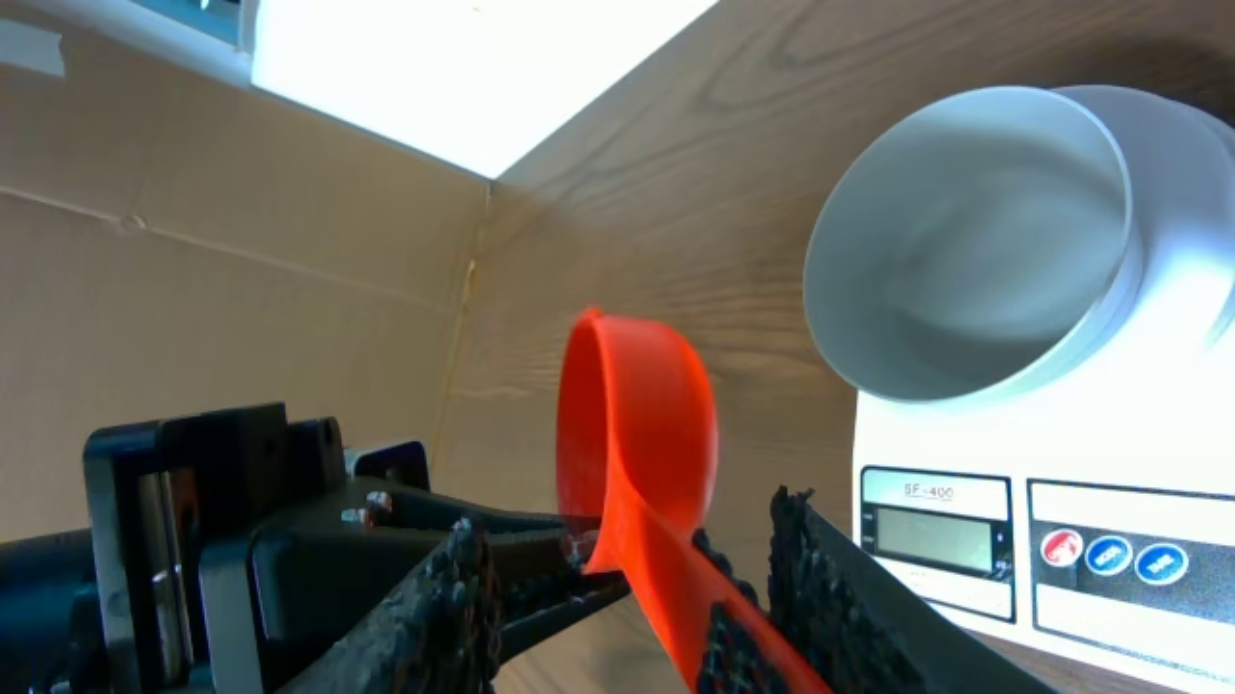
With the camera held level facing north, which way from centre lies the display seen at <940, 538>, west or east?
Answer: east
After turning this image 90 degrees to the left, is the display seen at <940, 538> in the top or bottom half?
Answer: top
